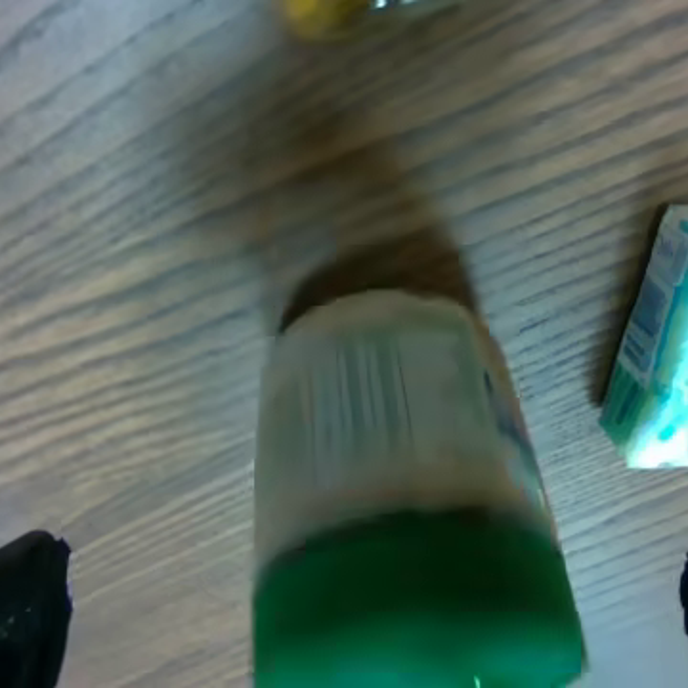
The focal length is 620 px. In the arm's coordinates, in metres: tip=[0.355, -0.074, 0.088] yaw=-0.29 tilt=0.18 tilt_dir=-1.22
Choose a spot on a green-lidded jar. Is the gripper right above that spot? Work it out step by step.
Green-lidded jar: pixel (411, 593)
Where the gripper would land: (369, 388)
Error right in the image ≈ 0.003 m
Error up in the image ≈ -0.011 m
Image right, in the arm's axes = (cos(yaw), sin(yaw)) = (cos(-0.29), sin(-0.29)) = (0.958, -0.286)
Image up, in the arm's axes = (-sin(yaw), cos(yaw)) = (0.286, 0.958)
Move = error right * image right + error up * image up = 0.003 * (0.958, -0.286) + (-0.011) * (0.286, 0.958) = (0.000, -0.011) m
Target = tip + move = (0.355, -0.074) + (0.000, -0.011) = (0.355, -0.085) m
Distance to move = sqrt(0.000^2 + (-0.011)^2) = 0.011 m
Lined up (within 0.02 m)? 0.011 < 0.02, so yes
